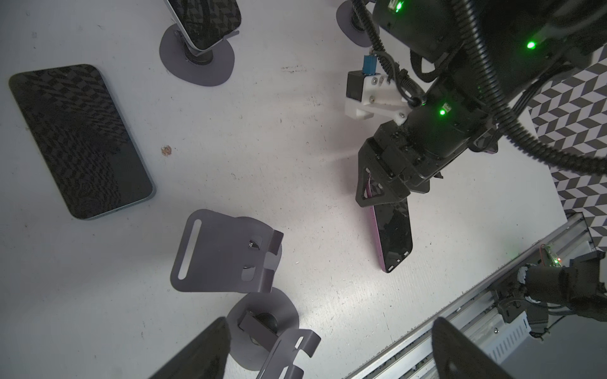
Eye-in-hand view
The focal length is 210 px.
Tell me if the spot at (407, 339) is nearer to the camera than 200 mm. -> no
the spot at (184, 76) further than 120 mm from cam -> yes
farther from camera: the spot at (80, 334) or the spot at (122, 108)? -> the spot at (122, 108)
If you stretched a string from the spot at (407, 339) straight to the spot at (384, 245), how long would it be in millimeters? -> about 138 mm
